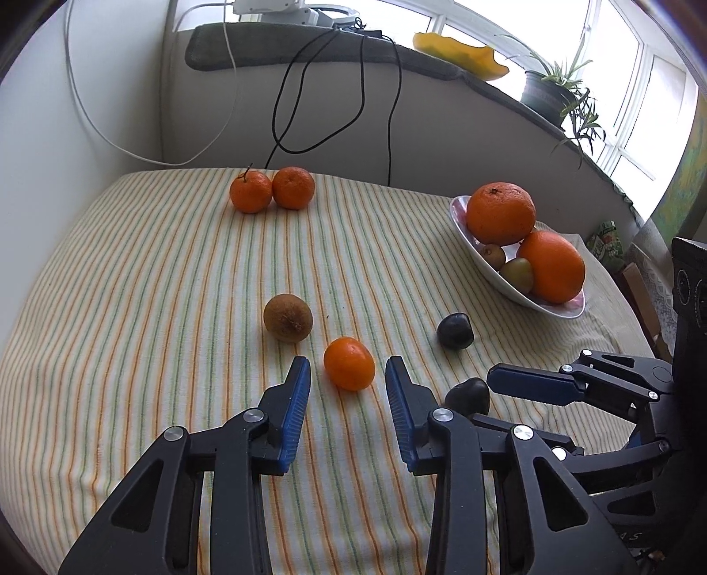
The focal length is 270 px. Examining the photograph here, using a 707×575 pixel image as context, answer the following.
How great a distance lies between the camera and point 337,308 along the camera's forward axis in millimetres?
169

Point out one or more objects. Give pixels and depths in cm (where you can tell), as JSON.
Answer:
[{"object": "striped cloth", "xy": [131, 265], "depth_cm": 14.9}, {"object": "potted plant", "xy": [553, 91]}, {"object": "brown kiwi", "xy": [289, 318], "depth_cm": 13.4}, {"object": "small mandarin", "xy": [348, 362], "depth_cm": 12.5}]

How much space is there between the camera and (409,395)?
0.293 ft

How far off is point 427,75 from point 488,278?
341 millimetres

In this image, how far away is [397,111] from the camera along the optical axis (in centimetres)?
35.8

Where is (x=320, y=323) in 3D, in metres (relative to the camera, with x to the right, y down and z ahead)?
(-0.017, 0.017, 0.159)

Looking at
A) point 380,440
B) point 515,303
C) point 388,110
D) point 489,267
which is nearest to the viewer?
point 380,440

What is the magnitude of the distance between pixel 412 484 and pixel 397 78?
46.5 cm

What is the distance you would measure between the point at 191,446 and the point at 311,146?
427 mm

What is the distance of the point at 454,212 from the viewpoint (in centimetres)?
23.3

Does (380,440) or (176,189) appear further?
(176,189)

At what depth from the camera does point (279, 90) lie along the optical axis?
0.994 feet

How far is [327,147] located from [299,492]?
0.439 m

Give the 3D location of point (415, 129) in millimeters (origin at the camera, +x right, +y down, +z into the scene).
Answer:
(112, -275, 384)

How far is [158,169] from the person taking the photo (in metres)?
0.338

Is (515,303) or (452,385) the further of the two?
(515,303)

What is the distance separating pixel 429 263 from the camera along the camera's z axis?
222 mm

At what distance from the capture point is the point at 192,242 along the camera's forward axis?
176mm
